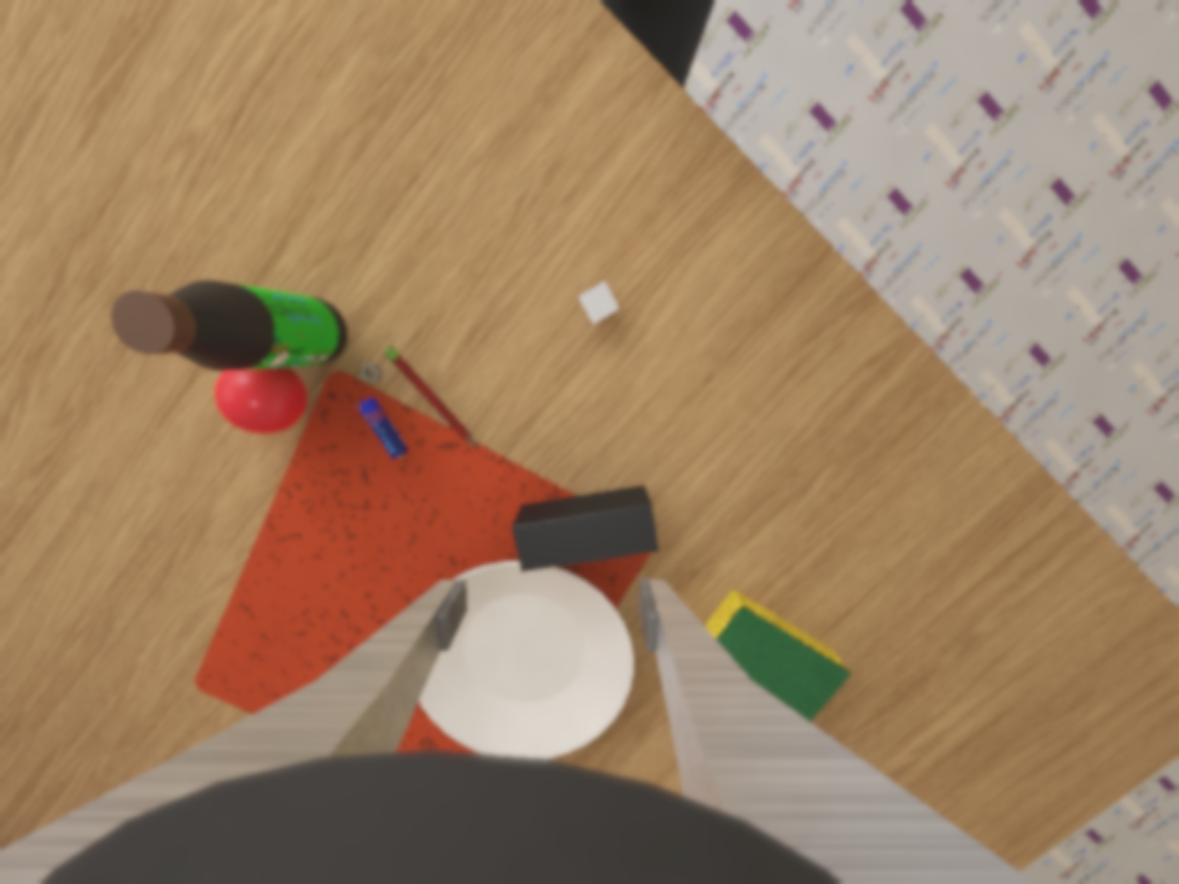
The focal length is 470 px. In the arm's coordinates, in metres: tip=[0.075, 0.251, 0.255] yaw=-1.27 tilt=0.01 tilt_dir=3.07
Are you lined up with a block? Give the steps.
Block: pixel (586, 528)
Where the gripper would land: (579, 427)
Gap right in the picture ≈ 0.006 m
Gap up in the picture ≈ -0.067 m
Picture right, in the arm's axes = (cos(yaw), sin(yaw)) = (cos(-1.27), sin(-1.27)) = (0.296, -0.955)
Picture up, in the arm's axes = (-sin(yaw), cos(yaw)) = (0.955, 0.296)
Move = gap right · picture right + gap up · picture up = 0.006 · (0.296, -0.955) + (-0.067) · (0.955, 0.296) = (-0.062, -0.026) m
New position = tip + move = (0.075, 0.251) + (-0.062, -0.026) = (0.013, 0.225) m
Distance to move = √((-0.062)² + (-0.026)²) = 0.067 m
Lined up (within 0.02 m)? 0.067 ≥ 0.02, so no
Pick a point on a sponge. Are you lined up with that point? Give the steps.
Sponge: pixel (777, 654)
Where the gripper would land: (579, 427)
Gap right in the picture ≈ 0.164 m
Gap up in the picture ≈ -0.185 m
Picture right, in the arm's axes = (cos(yaw), sin(yaw)) = (cos(-1.27), sin(-1.27)) = (0.296, -0.955)
Picture up, in the arm's axes = (-sin(yaw), cos(yaw)) = (0.955, 0.296)
Move = gap right · picture right + gap up · picture up = 0.164 · (0.296, -0.955) + (-0.185) · (0.955, 0.296) = (-0.128, -0.211) m
New position = tip + move = (0.075, 0.251) + (-0.128, -0.211) = (-0.053, 0.040) m
Distance to move = √((-0.128)² + (-0.211)²) = 0.247 m
Lined up (within 0.02 m)? 0.247 ≥ 0.02, so no
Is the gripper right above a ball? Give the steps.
Ball: pixel (261, 399)
Where the gripper would land: (579, 427)
Gap right in the picture ≈ -0.219 m
Gap up in the picture ≈ 0.028 m
Picture right, in the arm's axes = (cos(yaw), sin(yaw)) = (cos(-1.27), sin(-1.27)) = (0.296, -0.955)
Picture up, in the arm's axes = (-sin(yaw), cos(yaw)) = (0.955, 0.296)
Move = gap right · picture right + gap up · picture up = -0.219 · (0.296, -0.955) + 0.028 · (0.955, 0.296) = (-0.038, 0.217) m
New position = tip + move = (0.075, 0.251) + (-0.038, 0.217) = (0.037, 0.468) m
Distance to move = √((-0.038)² + 0.217²) = 0.220 m
Lined up (within 0.02 m)? 0.220 ≥ 0.02, so no
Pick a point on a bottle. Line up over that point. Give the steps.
Bottle: pixel (231, 325)
Where the gripper would land: (579, 427)
Gap right in the picture ≈ -0.187 m
Gap up in the picture ≈ 0.075 m
Picture right, in the arm's axes = (cos(yaw), sin(yaw)) = (cos(-1.27), sin(-1.27)) = (0.296, -0.955)
Picture up, in the arm's axes = (-sin(yaw), cos(yaw)) = (0.955, 0.296)
Move = gap right · picture right + gap up · picture up = -0.187 · (0.296, -0.955) + 0.075 · (0.955, 0.296) = (0.016, 0.201) m
New position = tip + move = (0.075, 0.251) + (0.016, 0.201) = (0.091, 0.452) m
Distance to move = √(0.016² + 0.201²) = 0.202 m
Lined up before moving (within 0.02 m)? 0.202 ≥ 0.02, so no
